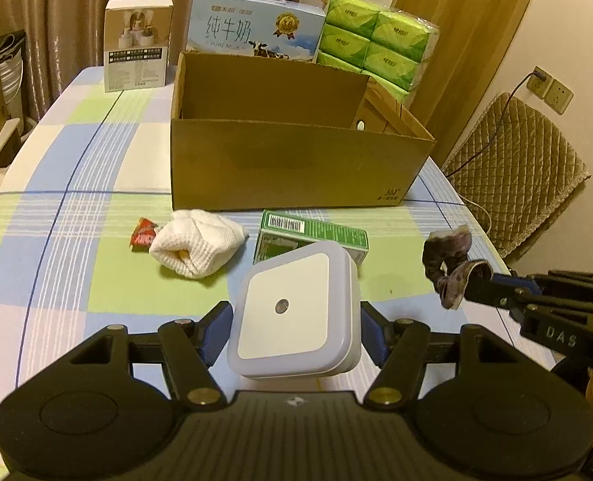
As far as I can tell, the point at <114, 79> is 471 mm from the camera.
The point at <561, 265> sits 662 mm from the camera.
From the viewpoint of this photo, the point at <277, 289> is 141 mm away.
Going straight from the point at <508, 61> to the point at <561, 265> covers 693 mm.
The point at <375, 236> lies at roughly 412 mm from the camera.
The point at <508, 61> has a depth from the camera of 739 mm.
